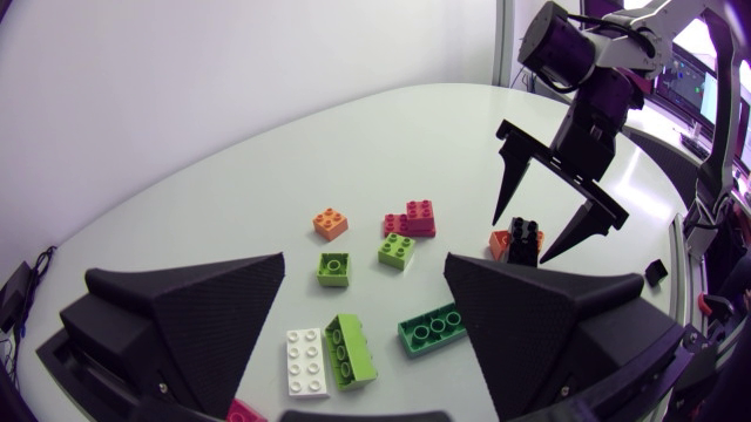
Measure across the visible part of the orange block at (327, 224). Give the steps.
Physical size ≈ 3.7 cm
Edges: (318, 232), (341, 214)
Size in the image = √((341 - 318)² + (232 - 214)²) = 29 px
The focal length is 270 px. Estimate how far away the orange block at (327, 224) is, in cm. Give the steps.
Distance = focal length × physical size / size in the image = 270 × 3.7 / 29 = 34.4 cm
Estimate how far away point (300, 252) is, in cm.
31.2
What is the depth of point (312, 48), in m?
0.623
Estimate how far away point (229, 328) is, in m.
0.064
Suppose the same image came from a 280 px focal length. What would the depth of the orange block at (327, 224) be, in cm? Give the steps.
Distance = focal length × physical size / size in the image = 280 × 3.7 / 29 = 35.7 cm
